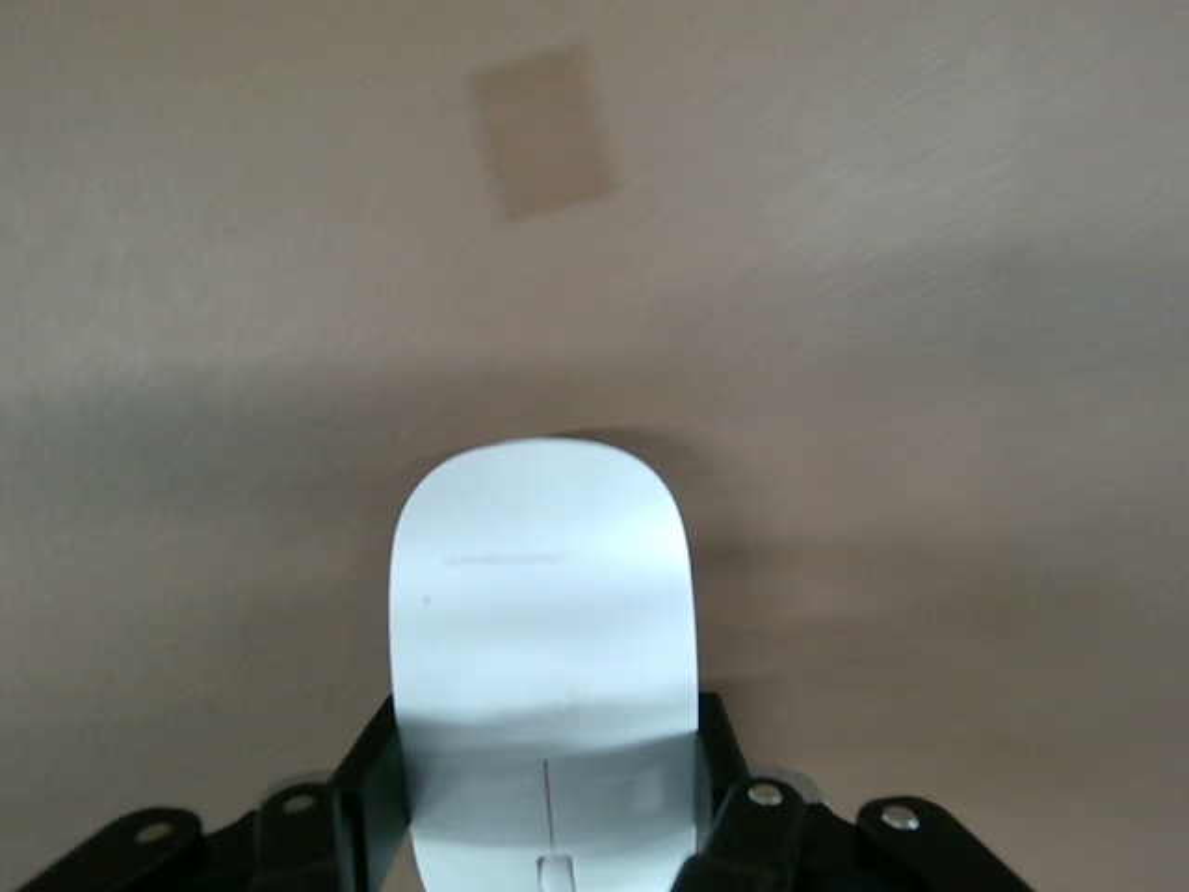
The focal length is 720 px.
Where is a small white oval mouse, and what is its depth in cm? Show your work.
Position in the image: (543, 640)
Edge pixels: (392, 665), (695, 665)
Apparent size = 695 - 392 = 303 px
True size ≈ 6.1 cm
Distance = focal length · true size / apparent size = 720 · 6.1 / 303 = 14.5 cm
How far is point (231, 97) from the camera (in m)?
0.140
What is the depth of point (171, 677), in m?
0.164
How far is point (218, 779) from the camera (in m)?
0.169
